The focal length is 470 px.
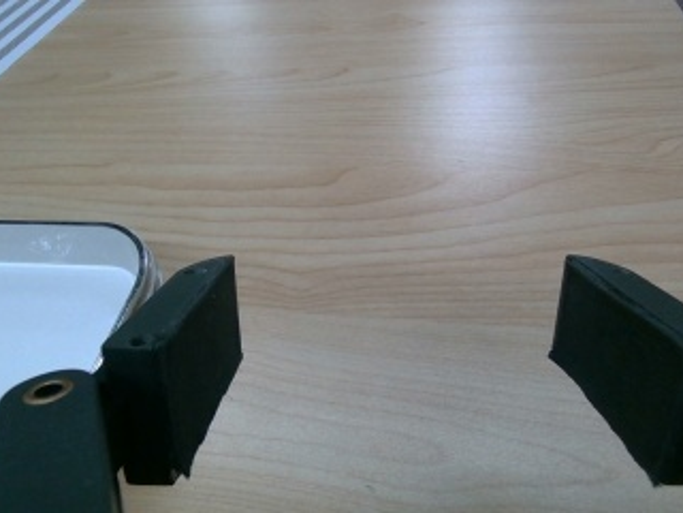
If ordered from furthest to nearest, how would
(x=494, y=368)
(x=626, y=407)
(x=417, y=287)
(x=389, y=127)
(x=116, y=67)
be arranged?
(x=116, y=67), (x=389, y=127), (x=417, y=287), (x=494, y=368), (x=626, y=407)

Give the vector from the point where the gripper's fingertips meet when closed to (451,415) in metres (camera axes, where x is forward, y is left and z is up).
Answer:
(0.038, -0.023, -0.045)

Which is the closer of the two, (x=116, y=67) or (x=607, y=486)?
(x=607, y=486)

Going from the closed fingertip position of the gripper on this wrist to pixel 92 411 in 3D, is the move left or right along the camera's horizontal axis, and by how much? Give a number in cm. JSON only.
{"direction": "left", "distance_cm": 4.5}

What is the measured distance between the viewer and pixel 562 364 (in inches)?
3.64

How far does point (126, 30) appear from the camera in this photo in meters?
0.370

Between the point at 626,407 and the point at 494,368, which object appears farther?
the point at 494,368

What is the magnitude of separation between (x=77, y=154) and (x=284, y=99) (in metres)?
0.122

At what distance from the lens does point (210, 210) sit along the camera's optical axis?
0.226 metres

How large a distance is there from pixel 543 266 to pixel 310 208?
0.105 meters

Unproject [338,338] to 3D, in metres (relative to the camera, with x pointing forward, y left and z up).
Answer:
(0.173, 0.001, -0.031)

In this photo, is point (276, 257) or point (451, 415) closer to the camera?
point (451, 415)

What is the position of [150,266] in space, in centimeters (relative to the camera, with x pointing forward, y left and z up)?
(17.4, 7.0, -0.4)

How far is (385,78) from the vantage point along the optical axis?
11.12 inches

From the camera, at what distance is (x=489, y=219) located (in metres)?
0.201

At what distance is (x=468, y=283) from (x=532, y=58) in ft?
0.575

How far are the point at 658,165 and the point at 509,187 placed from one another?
0.231ft

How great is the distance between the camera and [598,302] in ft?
0.265

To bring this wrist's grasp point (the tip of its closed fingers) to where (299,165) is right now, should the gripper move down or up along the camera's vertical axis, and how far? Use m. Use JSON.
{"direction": "up", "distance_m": 0.053}

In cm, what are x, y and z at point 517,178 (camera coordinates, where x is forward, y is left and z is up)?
(21.4, -8.3, 3.7)

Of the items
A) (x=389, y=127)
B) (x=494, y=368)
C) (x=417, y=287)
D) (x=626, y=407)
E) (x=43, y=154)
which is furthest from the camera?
(x=43, y=154)

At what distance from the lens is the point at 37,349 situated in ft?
0.598

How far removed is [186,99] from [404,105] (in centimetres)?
13.7

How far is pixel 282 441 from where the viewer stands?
5.98 inches

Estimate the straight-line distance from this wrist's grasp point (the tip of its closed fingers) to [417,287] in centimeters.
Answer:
7.3

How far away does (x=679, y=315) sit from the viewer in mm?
70

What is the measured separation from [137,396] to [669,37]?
346 mm
